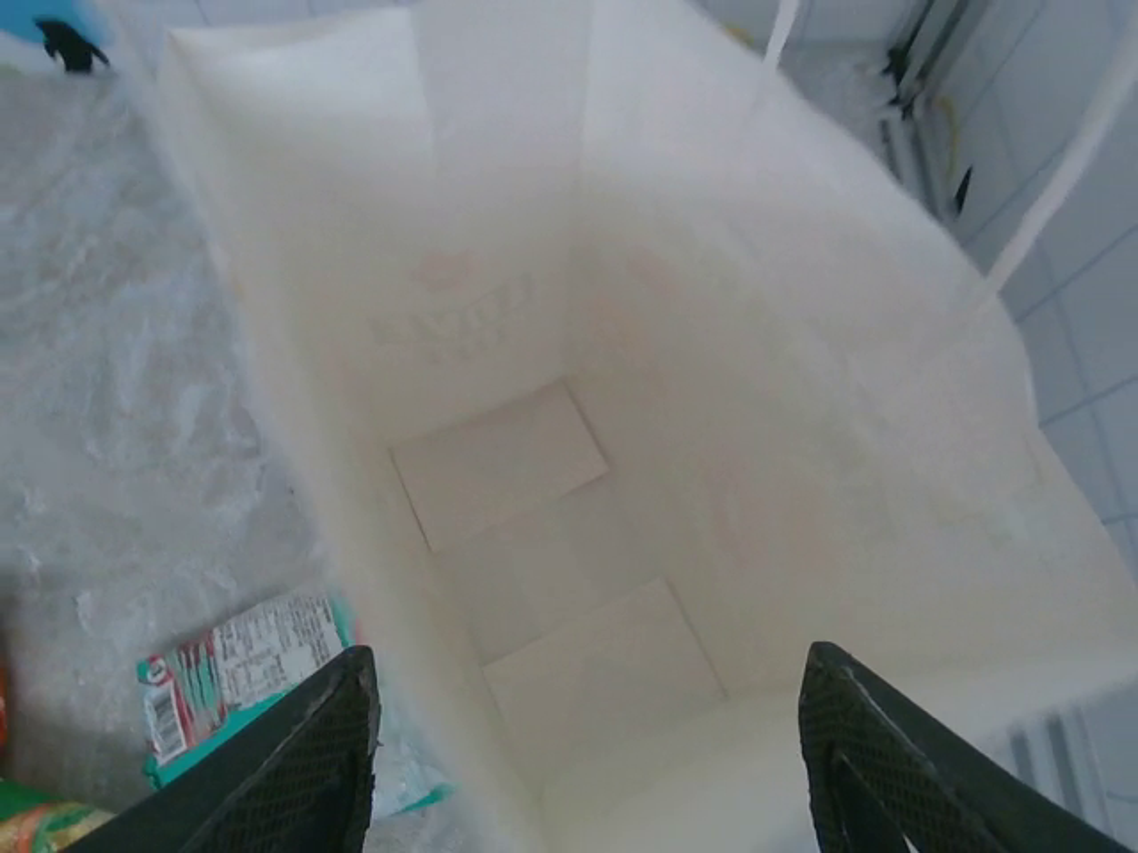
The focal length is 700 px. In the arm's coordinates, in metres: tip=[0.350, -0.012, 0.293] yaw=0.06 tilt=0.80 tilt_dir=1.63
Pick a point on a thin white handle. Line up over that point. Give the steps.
Thin white handle: at (1067, 160)
Spot straight below the gripper: (588, 677)
Offset right in the picture ~ 0.277 m
Offset up in the picture ~ 0.276 m
Picture right, in the arm's axes = (cos(yaw), sin(yaw)) = (cos(0.06), sin(0.06)) = (0.998, 0.060)
Picture up, in the arm's axes = (-sin(yaw), cos(yaw)) = (-0.060, 0.998)
Move = offset right * picture right + offset up * picture up = 0.277 * (0.998, 0.060) + 0.276 * (-0.060, 0.998) = (0.260, 0.292) m
Goal = tip + move = (0.350, -0.012) + (0.260, 0.292) = (0.610, 0.280) m
Distance to move = sqrt(0.260**2 + 0.292**2) = 0.391 m
Lined up before moving (within 0.02 m)? 0.391 >= 0.02, so no
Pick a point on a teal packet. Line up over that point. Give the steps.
Teal packet: at (240, 667)
Spot straight below the gripper: (588, 677)
Offset right in the picture ~ -0.169 m
Offset up in the picture ~ 0.005 m
Picture right, in the arm's axes = (cos(yaw), sin(yaw)) = (cos(0.06), sin(0.06)) = (0.998, 0.060)
Picture up, in the arm's axes = (-sin(yaw), cos(yaw)) = (-0.060, 0.998)
Move = offset right * picture right + offset up * picture up = -0.169 * (0.998, 0.060) + 0.005 * (-0.060, 0.998) = (-0.169, -0.005) m
Goal = tip + move = (0.350, -0.012) + (-0.169, -0.005) = (0.181, -0.017) m
Distance to move = sqrt((-0.169)**2 + (-0.005)**2) = 0.169 m
Lined up before moving (within 0.02 m)? 0.169 >= 0.02, so no
